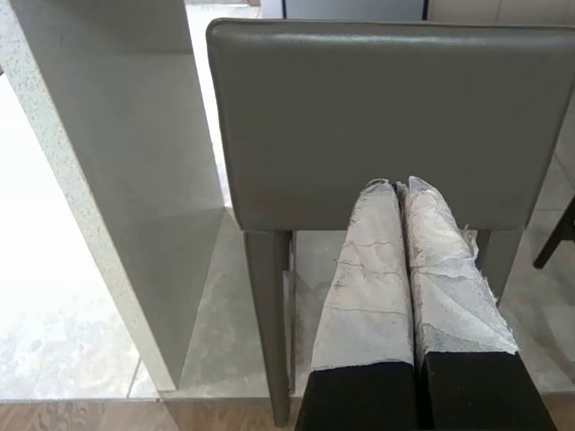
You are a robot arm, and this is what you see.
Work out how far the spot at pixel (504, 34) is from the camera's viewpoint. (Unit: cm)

43.6 cm

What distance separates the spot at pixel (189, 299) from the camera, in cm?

114.1 cm

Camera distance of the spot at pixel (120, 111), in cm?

79.0 cm

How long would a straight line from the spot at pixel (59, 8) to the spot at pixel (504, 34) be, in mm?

512 mm

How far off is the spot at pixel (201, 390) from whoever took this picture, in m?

1.045 m

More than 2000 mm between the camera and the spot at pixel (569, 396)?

No

